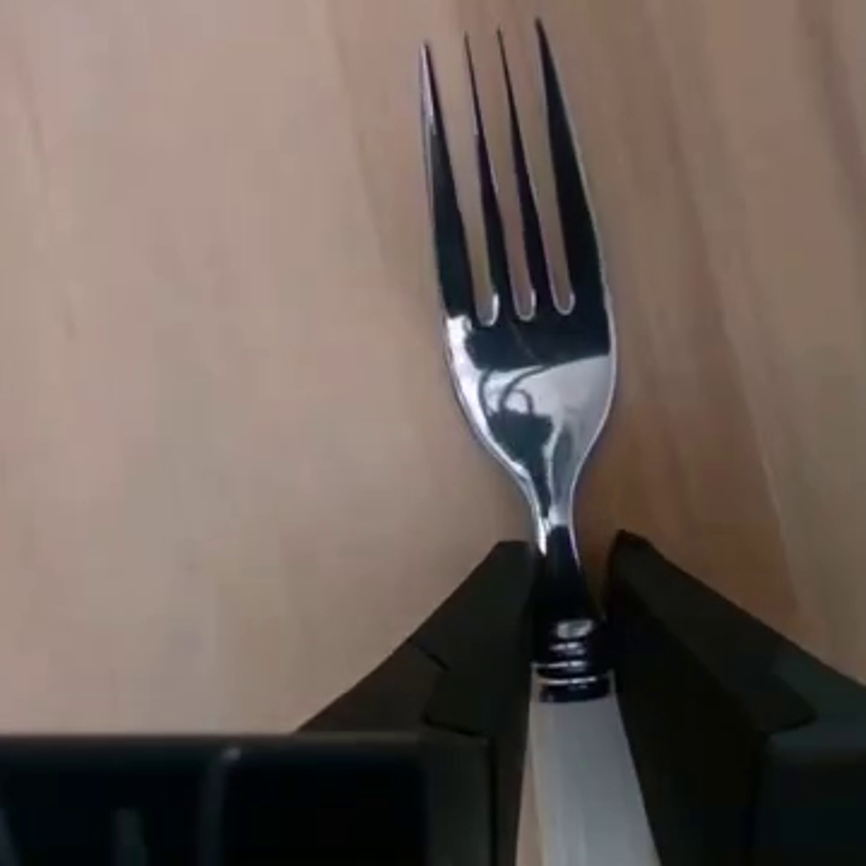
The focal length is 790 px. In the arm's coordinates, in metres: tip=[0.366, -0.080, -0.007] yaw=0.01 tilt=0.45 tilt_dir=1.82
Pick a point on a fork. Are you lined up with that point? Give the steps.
Fork: pixel (523, 362)
Going straight down, the gripper lands at: (578, 570)
Offset right in the picture: about -0.008 m
Offset up in the picture: about 0.028 m
Picture right, in the arm's axes = (cos(yaw), sin(yaw)) = (cos(0.01), sin(0.01)) = (1.000, 0.010)
Picture up, in the arm's axes = (-sin(yaw), cos(yaw)) = (-0.010, 1.000)
Move = offset right * picture right + offset up * picture up = -0.008 * (1.000, 0.010) + 0.028 * (-0.010, 1.000) = (-0.008, 0.028) m
Goal = tip + move = (0.366, -0.080) + (-0.008, 0.028) = (0.358, -0.052) m
Distance to move = sqrt((-0.008)^2 + 0.028^2) = 0.029 m
Lined up (within 0.02 m)? 0.029 >= 0.02, so no
